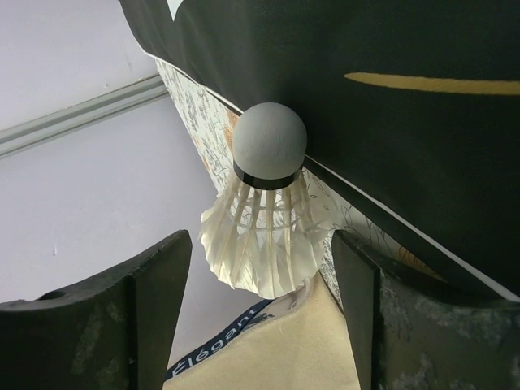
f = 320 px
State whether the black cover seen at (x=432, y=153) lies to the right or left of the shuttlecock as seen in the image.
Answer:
right
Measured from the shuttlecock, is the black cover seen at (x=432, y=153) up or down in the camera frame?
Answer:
up
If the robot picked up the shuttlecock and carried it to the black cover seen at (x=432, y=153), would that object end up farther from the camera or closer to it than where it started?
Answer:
closer
